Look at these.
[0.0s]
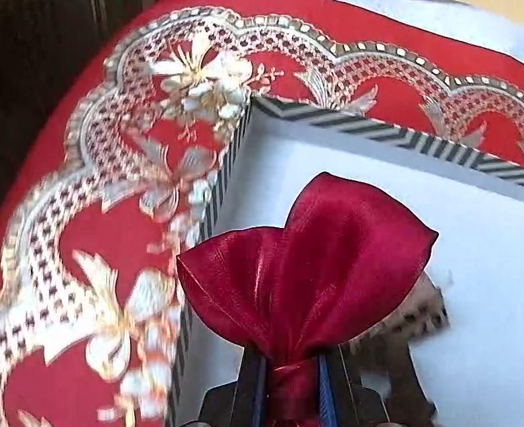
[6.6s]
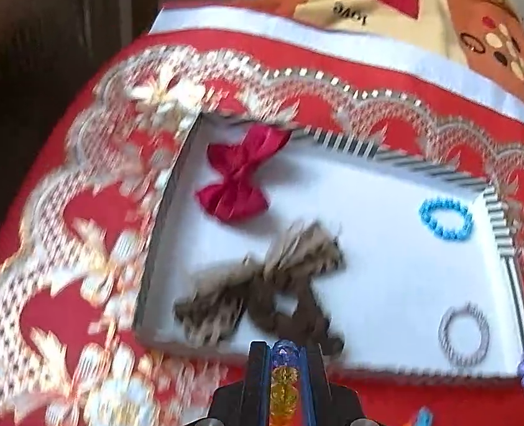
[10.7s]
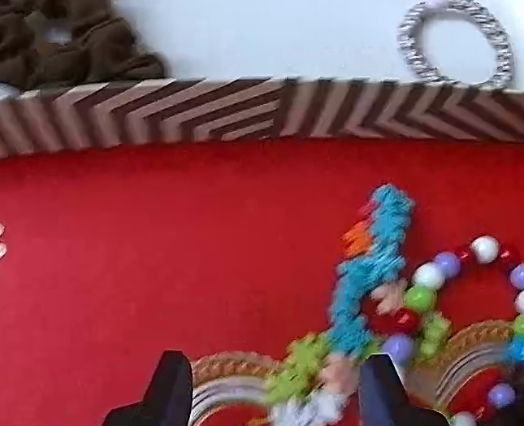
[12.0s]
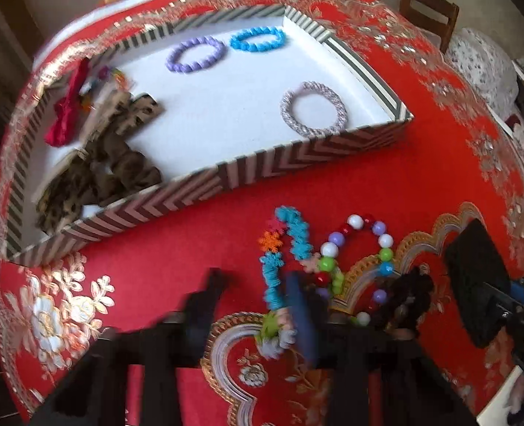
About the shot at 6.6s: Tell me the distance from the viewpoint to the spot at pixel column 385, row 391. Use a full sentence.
The estimated depth of the spot at pixel column 385, row 391 from the camera is 25.6 cm.

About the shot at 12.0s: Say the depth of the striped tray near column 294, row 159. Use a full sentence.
The striped tray near column 294, row 159 lies at roughly 13.0 cm from the camera.

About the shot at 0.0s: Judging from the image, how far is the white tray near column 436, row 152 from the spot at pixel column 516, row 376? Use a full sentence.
The vector from the white tray near column 436, row 152 to the spot at pixel column 516, row 376 has a length of 17.0 cm.

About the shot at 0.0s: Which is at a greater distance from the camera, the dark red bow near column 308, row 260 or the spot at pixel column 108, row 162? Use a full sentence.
As for the dark red bow near column 308, row 260 and the spot at pixel column 108, row 162, the farther away is the spot at pixel column 108, row 162.

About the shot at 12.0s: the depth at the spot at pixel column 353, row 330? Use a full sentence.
The range from the camera to the spot at pixel column 353, row 330 is 7.1 cm.

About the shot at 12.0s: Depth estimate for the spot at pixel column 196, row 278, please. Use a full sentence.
Along the camera's viewing axis, the spot at pixel column 196, row 278 is 12.6 cm out.

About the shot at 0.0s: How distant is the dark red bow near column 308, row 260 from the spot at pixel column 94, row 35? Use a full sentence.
Measured point to point, the spot at pixel column 94, row 35 and the dark red bow near column 308, row 260 are 57.0 cm apart.

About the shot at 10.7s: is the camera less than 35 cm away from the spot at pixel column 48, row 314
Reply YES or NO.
YES

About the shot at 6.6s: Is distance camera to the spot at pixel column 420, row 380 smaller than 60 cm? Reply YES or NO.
YES

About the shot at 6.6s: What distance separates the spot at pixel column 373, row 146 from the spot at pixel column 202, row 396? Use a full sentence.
In the real scene, the spot at pixel column 373, row 146 and the spot at pixel column 202, row 396 are separated by 28.1 cm, point to point.

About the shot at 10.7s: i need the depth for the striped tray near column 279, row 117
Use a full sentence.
The image puts the striped tray near column 279, row 117 at a depth of 16.0 cm.

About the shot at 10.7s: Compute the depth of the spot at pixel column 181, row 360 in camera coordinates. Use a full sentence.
By my estimate, the spot at pixel column 181, row 360 is 11.0 cm from the camera.

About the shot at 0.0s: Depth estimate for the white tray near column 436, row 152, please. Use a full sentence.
The scene depth at the white tray near column 436, row 152 is 28.9 cm.

